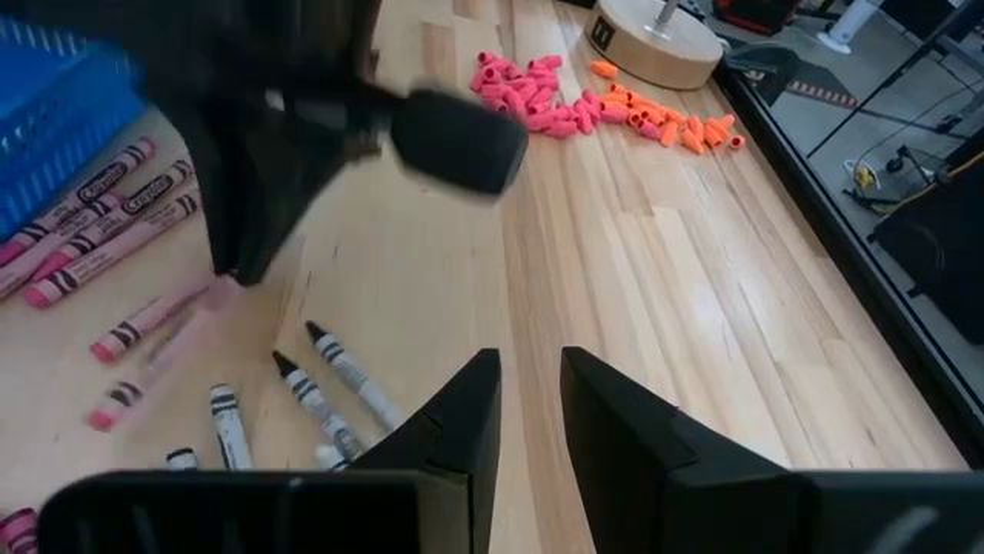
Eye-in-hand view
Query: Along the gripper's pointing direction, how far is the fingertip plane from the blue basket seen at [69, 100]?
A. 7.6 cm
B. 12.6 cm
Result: B.
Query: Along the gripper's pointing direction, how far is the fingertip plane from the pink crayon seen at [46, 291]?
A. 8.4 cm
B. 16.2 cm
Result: A.
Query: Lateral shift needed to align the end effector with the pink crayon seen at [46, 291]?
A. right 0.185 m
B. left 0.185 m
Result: B.
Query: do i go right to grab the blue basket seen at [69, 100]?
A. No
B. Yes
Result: A.
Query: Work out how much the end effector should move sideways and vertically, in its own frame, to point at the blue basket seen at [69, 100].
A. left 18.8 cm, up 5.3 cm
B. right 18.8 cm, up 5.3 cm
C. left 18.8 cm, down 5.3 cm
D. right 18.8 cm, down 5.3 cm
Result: A.
